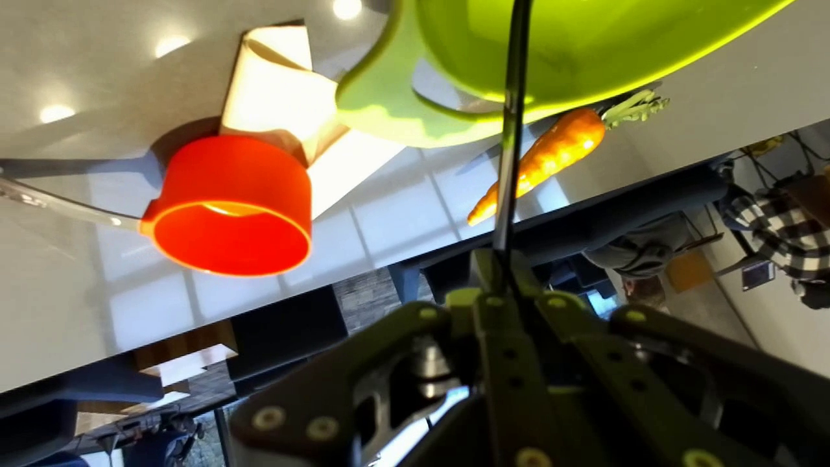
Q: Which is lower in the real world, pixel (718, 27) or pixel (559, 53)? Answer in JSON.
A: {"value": "pixel (559, 53)"}
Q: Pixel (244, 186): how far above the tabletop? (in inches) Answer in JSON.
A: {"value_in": 1.8}
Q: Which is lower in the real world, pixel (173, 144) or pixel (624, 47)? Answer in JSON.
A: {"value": "pixel (173, 144)"}
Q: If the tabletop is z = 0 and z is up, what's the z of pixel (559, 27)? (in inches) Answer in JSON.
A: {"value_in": 2.0}
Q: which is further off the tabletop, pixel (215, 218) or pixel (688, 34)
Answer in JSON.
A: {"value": "pixel (688, 34)"}
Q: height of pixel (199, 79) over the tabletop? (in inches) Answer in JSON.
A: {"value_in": 0.0}
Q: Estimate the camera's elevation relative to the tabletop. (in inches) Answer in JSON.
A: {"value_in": 6.9}
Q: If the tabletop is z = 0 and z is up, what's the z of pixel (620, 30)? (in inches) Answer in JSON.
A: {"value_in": 2.6}
